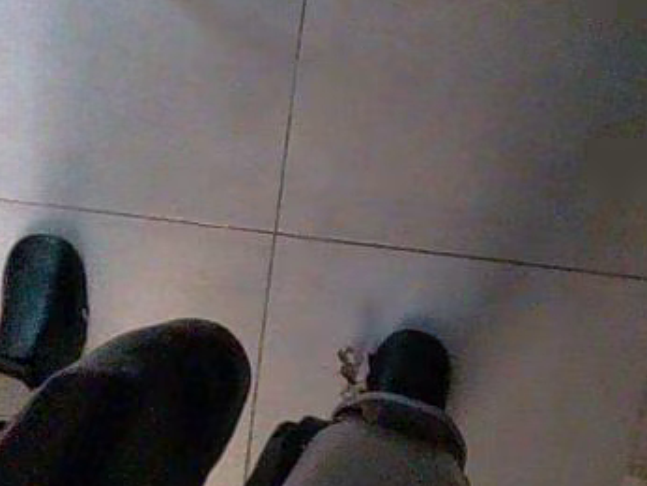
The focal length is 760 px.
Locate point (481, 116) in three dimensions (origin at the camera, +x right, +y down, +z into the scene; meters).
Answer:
(0.130, -0.104, 0.625)

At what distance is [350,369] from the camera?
635 millimetres

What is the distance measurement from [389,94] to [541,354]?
0.249m

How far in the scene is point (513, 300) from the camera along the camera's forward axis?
2.038ft

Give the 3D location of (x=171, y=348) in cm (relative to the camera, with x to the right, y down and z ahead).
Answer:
(-1.8, 1.2, 9.1)

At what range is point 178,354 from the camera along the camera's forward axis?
0.299ft

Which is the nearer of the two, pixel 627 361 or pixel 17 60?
pixel 627 361

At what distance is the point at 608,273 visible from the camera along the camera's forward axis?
61.4cm

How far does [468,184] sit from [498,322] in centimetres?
11.7

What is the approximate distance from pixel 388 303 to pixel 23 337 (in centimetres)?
29.1

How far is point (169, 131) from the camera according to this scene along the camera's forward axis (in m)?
0.661

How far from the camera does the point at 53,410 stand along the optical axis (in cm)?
7.5

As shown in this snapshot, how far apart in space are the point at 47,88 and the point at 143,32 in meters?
0.094

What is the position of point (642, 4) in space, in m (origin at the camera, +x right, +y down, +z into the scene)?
(0.262, -0.197, 0.614)

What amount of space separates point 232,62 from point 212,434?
0.587 metres

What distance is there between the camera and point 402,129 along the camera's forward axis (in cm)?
63.3

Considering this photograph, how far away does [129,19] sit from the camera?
667 millimetres

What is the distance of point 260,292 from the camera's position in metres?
0.647

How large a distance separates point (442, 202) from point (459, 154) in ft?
0.139
